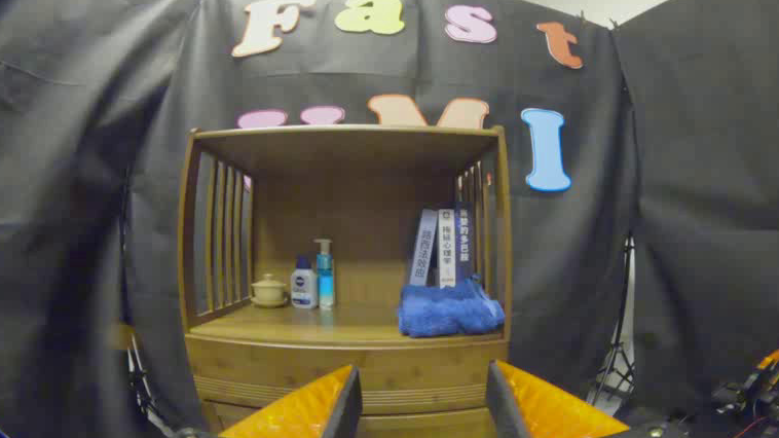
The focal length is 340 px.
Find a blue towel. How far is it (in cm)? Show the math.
Location: (440, 312)
Edges: (399, 309), (499, 303)
Apparent span = √((499 - 399)² + (309 - 303)²) = 100 px
True span ≈ 16.2 cm
Depth = focal length · true span / apparent span = 340 · 16.2 / 100 = 55.1 cm
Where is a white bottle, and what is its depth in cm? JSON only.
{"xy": [303, 286], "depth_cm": 74.5}
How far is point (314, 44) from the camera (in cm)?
89.1
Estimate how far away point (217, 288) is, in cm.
63.1
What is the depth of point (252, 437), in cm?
7.6
